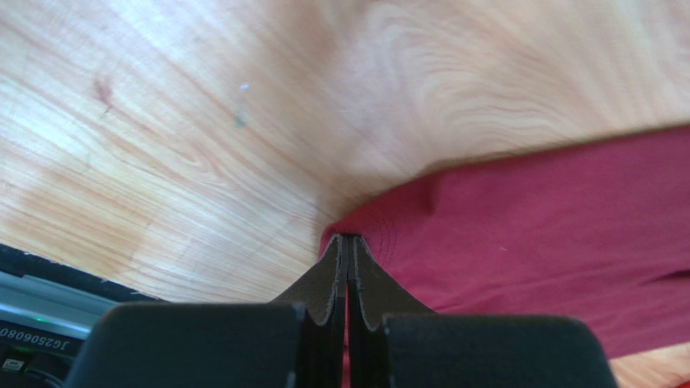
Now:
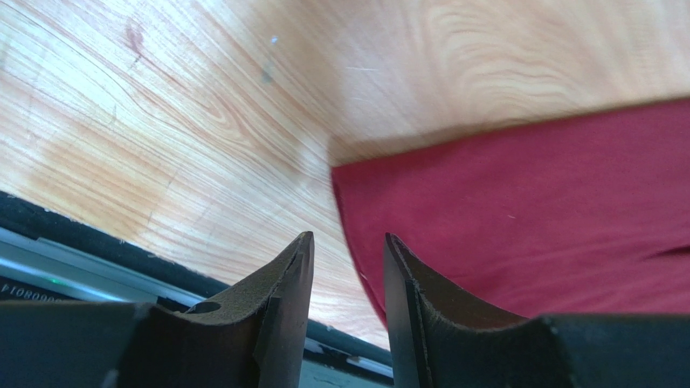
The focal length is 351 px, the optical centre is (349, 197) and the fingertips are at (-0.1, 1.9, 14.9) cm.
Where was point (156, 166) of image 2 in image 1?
[133, 209]
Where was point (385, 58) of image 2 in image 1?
[360, 99]
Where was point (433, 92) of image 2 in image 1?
[412, 130]
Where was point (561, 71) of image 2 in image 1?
[545, 105]
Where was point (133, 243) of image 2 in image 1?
[116, 282]
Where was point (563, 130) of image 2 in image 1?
[550, 161]
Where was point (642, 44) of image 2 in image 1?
[628, 76]
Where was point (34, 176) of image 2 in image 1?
[12, 222]
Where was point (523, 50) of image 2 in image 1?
[503, 86]
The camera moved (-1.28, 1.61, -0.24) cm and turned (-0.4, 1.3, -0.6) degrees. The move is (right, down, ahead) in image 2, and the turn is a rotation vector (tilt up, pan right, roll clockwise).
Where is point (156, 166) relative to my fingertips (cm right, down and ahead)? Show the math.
Same point in image 1: (133, 209)
Lens distortion: small
Corrected for the turn = (133, 209) rotated by (0.4, -1.3, 0.6) degrees = (122, 204)
Parallax in y = 204 − 166 = 38 px
Pixels from centre = 204 − 197 = 7 px
Depth = (focal length × move down − pixels from centre × move ahead) ÷ parallax = (351 × 1.61 − 7 × (-0.24)) ÷ 38 = (565.11 − (-1.68)) ÷ 38 = 566.79 ÷ 38 = 14.9 cm
Right of the camera = (x − centre x) × depth ÷ focal length = (156 − 349) × 14.9 ÷ 351 = -8.2 cm
Down from the camera = (y − centre y) × depth ÷ focal length = (166 − 197) × 14.9 ÷ 351 = -1.3 cm
Offset = (right, down, depth) − fingertips = (-8.2, -1.3, 14.9) − (-0.1, 1.9, 14.9) = (-8.1, -3.2, 0.0) cm
Between the fingers? no
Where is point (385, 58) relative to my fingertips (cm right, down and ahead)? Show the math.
Same point in image 1: (360, 99)
Lens distortion: small
Corrected for the turn = (360, 99) rotated by (0.4, -1.3, 0.6) degrees = (353, 96)
Parallax in y = 96 − 58 = 38 px
Pixels from centre = 96 − 197 = -101 px
Depth = (focal length × move down − pixels from centre × move ahead) ÷ parallax = (351 × 1.61 − (-101) × (-0.24)) ÷ 38 = (565.11 − 24.24) ÷ 38 = 540.87 ÷ 38 = 14.2 cm
Right of the camera = (x − centre x) × depth ÷ focal length = (385 − 349) × 14.2 ÷ 351 = 1.5 cm
Down from the camera = (y − centre y) × depth ÷ focal length = (58 − 197) × 14.2 ÷ 351 = -5.6 cm
Offset = (right, down, depth) − fingertips = (1.5, -5.6, 14.2) − (-0.1, 1.9, 14.9) = (1.6, -7.5, -0.7) cm
Between the fingers? no
